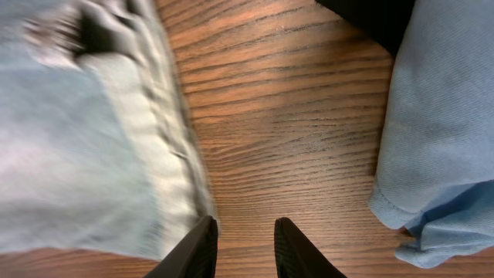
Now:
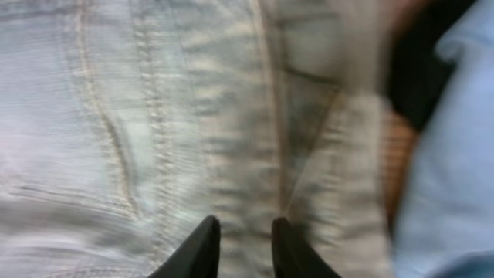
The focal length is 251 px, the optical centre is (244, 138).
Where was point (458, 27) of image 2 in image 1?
out of view
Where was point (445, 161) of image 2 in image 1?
[428, 71]
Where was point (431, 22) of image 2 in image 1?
out of view
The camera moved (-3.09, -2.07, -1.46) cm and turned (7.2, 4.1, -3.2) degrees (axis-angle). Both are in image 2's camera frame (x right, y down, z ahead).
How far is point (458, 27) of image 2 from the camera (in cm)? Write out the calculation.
Same point in image 1: out of view, so can't triangulate
Depth by eye ≈ 10.5 cm
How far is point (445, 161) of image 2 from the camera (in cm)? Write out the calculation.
Same point in image 1: (428, 71)
Lens distortion: small
With the camera's turn undone = (428, 71) rotated by (-7.2, -4.1, 3.2) degrees = (400, 115)
Parallax in y = 115 - 161 = -46 px
Pixels from centre = 115 - 138 = -23 px
Depth = (focal length · move down - pixels from centre · move ahead) / parallax = (251 · (-2.07) - (-23) · (-1.46)) / (-46) = (-519.57 - 33.58) / (-46) = -553.15 / (-46) = 12.0 cm
